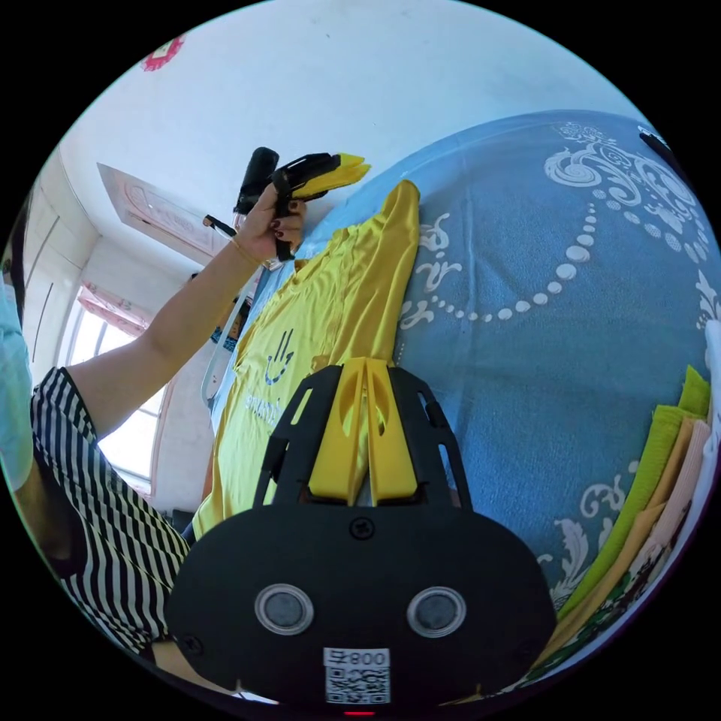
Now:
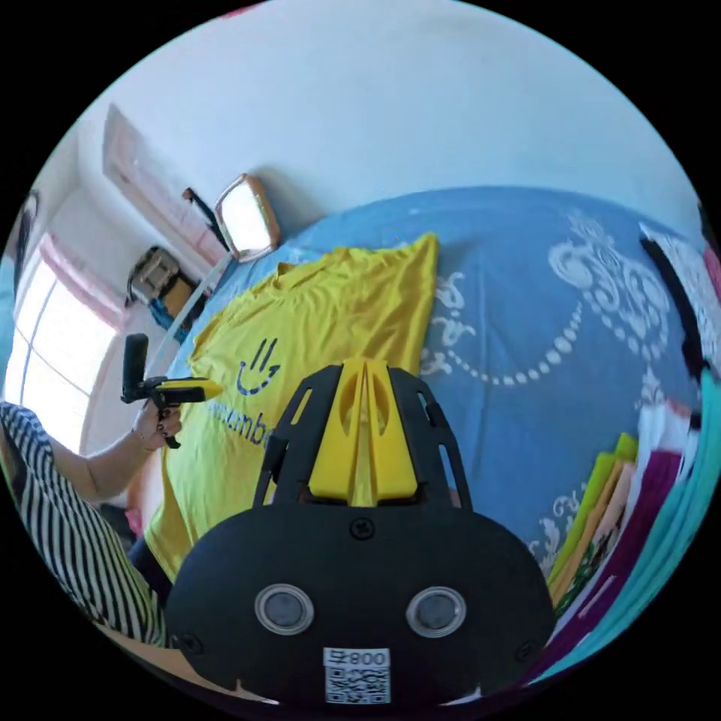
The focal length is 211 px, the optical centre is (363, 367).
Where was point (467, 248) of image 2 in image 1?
[453, 188]
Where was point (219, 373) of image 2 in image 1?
[254, 371]
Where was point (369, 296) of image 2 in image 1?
[358, 264]
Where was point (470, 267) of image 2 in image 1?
[458, 205]
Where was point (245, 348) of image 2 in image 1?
[271, 343]
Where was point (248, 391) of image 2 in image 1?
[271, 381]
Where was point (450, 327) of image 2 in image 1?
[434, 270]
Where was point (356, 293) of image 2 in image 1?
[348, 265]
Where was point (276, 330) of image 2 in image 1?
[292, 321]
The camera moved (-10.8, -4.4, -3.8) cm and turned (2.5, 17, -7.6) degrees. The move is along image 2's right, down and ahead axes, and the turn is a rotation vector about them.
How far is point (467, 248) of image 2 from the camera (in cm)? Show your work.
Match in image 1: (453, 188)
Lens distortion: too large to triangulate
Depth by eye ~ 37.6 cm
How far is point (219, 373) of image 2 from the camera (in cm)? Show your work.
Match in image 1: (254, 371)
Lens distortion: too large to triangulate
Depth by eye ~ 58.3 cm
